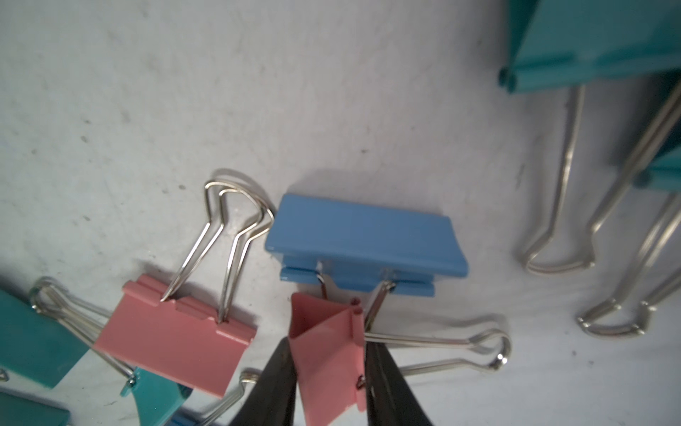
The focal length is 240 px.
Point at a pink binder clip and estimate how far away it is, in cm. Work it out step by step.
Position in the image: (323, 332)
Edges: (292, 359), (364, 358)
Apparent span = √((364 - 292)² + (359 - 358)²) = 72 px
True span ≈ 2.5 cm
Depth = focal length · true span / apparent span = 240 · 2.5 / 72 = 8.3 cm
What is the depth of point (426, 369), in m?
0.100
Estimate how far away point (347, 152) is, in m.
0.066
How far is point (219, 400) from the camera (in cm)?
12.7
